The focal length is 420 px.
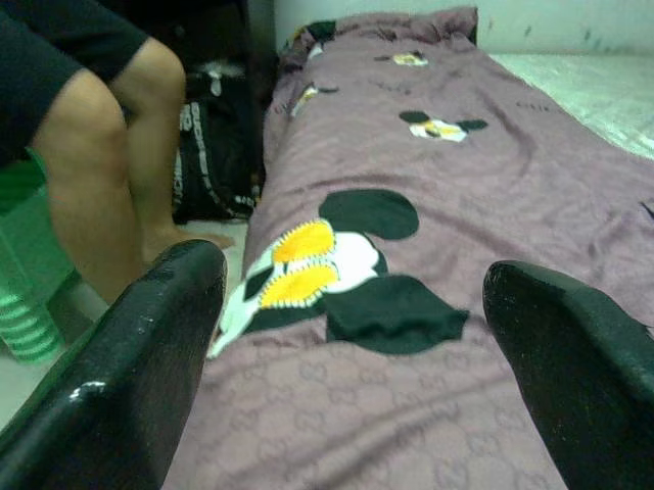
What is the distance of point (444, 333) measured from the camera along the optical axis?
0.27 m

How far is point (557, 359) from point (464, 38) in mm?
1282

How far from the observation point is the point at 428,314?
0.28 metres

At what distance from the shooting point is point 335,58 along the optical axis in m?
1.02

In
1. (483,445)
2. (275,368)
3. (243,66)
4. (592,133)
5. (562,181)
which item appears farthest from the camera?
(243,66)

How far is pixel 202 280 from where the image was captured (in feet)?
0.28

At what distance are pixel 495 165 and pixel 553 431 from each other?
1.603ft

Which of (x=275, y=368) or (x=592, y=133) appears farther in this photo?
(x=592, y=133)

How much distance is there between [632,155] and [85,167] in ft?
2.34

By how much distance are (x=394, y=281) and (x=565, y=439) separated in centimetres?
24.2

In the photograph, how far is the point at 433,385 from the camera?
23.4cm

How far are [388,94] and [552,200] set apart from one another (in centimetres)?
44.1

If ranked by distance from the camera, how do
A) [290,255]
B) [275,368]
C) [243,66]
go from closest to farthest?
[275,368] < [290,255] < [243,66]

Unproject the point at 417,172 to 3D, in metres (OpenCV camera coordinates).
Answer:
(0.104, -0.086, 0.493)

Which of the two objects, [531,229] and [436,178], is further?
[436,178]

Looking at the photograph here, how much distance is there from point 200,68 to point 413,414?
1.00 m

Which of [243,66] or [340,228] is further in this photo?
[243,66]

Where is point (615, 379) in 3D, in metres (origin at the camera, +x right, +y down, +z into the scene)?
(0.041, 0.019, 0.059)

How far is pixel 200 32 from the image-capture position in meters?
0.95

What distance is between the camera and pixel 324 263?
35.0 cm

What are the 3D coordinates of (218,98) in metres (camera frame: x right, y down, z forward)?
(-0.282, -0.371, 1.053)

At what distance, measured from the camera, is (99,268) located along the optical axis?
67.1cm

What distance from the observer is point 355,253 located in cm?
36.1
